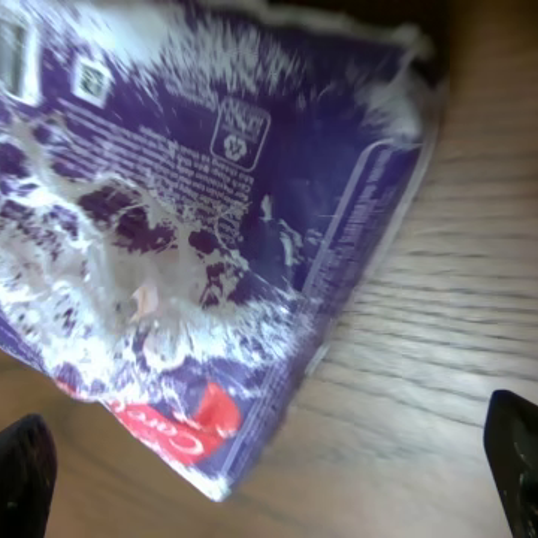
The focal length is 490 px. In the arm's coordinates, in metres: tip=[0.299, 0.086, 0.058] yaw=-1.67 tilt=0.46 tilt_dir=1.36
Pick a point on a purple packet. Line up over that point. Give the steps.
Purple packet: at (177, 144)
Spot straight below the gripper: (293, 386)
Offset right in the picture ≈ -0.023 m
Offset up in the picture ≈ 0.054 m
Picture right, in the arm's axes = (cos(yaw), sin(yaw)) = (cos(-1.67), sin(-1.67)) = (-0.099, -0.995)
Picture up, in the arm's axes = (-sin(yaw), cos(yaw)) = (0.995, -0.099)
Move = offset right × picture right + offset up × picture up = -0.023 × (-0.099, -0.995) + 0.054 × (0.995, -0.099) = (0.056, 0.018) m
Target = tip + move = (0.299, 0.086) + (0.056, 0.018) = (0.355, 0.104) m
Length of the move = √(0.056² + 0.018²) = 0.059 m
Lined up to begin with (within 0.02 m)? 0.059 ≥ 0.02, so no
